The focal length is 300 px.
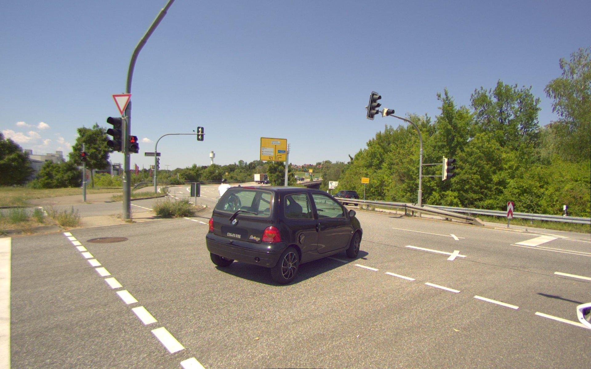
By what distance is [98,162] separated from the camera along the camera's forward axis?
37569 millimetres

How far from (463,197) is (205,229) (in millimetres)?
24311

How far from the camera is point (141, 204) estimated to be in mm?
16750

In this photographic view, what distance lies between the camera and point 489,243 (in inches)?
346

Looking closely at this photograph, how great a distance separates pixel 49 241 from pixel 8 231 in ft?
5.03

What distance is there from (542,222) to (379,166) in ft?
69.9

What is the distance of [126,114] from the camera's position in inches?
428

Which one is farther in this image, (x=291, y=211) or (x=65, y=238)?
(x=65, y=238)

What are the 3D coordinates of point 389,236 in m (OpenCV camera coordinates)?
(2.88, 1.49, 9.50)

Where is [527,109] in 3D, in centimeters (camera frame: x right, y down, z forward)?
(1794, -579, 2362)

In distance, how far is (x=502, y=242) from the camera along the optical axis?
9.16 meters

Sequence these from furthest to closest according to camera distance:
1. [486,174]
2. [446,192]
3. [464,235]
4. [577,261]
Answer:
1. [446,192]
2. [486,174]
3. [464,235]
4. [577,261]

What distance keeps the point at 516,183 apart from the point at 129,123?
2347 cm

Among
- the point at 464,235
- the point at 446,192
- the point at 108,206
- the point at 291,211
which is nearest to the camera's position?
the point at 291,211

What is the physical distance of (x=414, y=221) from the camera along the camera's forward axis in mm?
14554

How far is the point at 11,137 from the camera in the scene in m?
33.8

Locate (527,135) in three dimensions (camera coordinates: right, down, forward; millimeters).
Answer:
(18293, -3956, 24152)

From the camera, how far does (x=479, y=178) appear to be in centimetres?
2276

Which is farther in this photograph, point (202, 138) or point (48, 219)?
point (202, 138)

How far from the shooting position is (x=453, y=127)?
26.4 m

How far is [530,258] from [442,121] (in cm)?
2034

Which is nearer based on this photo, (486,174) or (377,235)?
(377,235)

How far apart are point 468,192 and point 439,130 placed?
254 inches
